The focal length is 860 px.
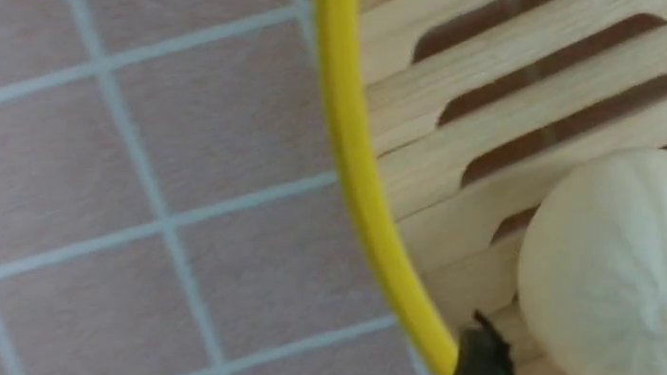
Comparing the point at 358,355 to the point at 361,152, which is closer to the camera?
the point at 361,152

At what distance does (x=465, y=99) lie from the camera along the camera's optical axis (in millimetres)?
169

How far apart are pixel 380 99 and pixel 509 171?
3.0cm

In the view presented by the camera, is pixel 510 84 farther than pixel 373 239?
Yes

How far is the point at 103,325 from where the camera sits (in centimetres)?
21.7

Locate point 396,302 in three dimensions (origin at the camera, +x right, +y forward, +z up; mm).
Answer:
(11, 150, -20)

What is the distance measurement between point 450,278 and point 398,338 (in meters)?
0.05

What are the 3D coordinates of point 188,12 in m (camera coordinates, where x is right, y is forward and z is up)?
(-0.033, 0.201, 0.040)

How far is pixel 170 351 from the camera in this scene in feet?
0.71

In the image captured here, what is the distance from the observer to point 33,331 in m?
0.22

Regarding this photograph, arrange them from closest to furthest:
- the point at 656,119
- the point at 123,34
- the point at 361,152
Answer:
the point at 361,152
the point at 656,119
the point at 123,34

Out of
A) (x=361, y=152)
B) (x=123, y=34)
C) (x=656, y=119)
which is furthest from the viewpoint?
(x=123, y=34)

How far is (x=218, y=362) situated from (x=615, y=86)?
11.7 centimetres

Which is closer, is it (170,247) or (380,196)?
(380,196)

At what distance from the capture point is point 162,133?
207 millimetres

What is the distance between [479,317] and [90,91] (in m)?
0.10

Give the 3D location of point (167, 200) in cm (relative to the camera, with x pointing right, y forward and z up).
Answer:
(-3.9, 21.0, -0.3)

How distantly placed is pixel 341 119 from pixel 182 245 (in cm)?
8.2

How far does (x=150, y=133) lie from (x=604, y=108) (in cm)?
10.4

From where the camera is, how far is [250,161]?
208mm

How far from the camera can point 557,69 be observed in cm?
16.7

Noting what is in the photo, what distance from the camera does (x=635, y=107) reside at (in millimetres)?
168

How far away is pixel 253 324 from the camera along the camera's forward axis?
0.707 feet
